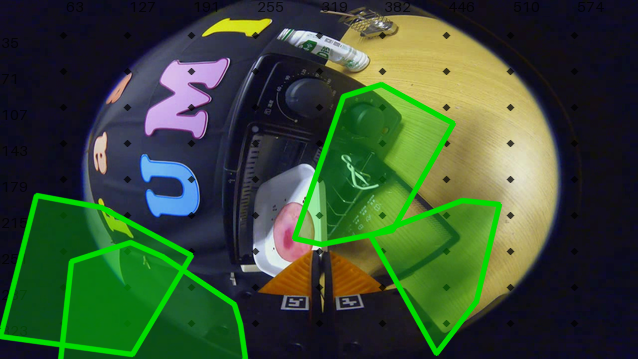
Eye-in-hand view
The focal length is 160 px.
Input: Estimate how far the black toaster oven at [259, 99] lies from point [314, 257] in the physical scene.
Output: 14.8 cm
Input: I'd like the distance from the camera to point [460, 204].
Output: 12.8 cm
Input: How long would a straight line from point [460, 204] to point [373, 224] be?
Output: 13.6 cm
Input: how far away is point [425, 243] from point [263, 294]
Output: 18.3 cm
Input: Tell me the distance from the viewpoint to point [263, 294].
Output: 6.5 cm
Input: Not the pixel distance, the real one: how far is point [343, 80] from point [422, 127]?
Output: 12.8 cm
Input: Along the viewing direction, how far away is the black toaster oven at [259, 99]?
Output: 9.8 cm
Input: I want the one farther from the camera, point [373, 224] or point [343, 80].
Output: point [373, 224]
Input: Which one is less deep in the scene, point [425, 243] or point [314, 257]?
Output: point [314, 257]
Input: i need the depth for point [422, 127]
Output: 17.3 cm
